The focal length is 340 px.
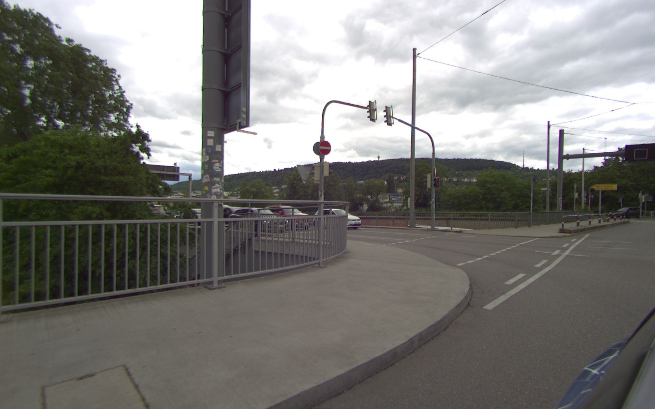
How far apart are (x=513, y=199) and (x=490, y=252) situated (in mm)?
56727

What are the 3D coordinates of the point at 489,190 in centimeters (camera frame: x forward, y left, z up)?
(6118, -3011, 176)

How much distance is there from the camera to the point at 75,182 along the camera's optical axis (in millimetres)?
11938

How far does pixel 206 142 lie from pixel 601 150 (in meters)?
32.5

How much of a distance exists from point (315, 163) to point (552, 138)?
41015mm

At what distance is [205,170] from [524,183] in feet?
219

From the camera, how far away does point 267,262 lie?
14544 mm

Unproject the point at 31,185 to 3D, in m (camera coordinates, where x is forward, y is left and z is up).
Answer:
(10.86, 9.33, 0.47)

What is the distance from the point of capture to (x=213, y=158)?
541 cm

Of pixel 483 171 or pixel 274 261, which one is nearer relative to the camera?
pixel 274 261

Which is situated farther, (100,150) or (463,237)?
(463,237)

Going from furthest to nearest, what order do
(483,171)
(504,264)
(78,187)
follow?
(483,171)
(78,187)
(504,264)

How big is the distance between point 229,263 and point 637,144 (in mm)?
30032

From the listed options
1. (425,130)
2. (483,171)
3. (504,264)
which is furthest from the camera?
(483,171)

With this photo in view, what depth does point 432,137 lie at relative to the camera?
2107 cm

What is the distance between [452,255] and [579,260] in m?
3.34

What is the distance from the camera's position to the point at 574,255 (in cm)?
1069

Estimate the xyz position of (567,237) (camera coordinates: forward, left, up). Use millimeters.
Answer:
(16875, -12197, -1745)

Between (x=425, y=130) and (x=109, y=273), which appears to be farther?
(x=425, y=130)

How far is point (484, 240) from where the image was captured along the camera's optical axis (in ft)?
51.1

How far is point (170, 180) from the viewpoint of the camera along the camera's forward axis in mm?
47242

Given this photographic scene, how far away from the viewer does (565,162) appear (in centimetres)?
2889

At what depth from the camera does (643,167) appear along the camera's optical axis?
208ft
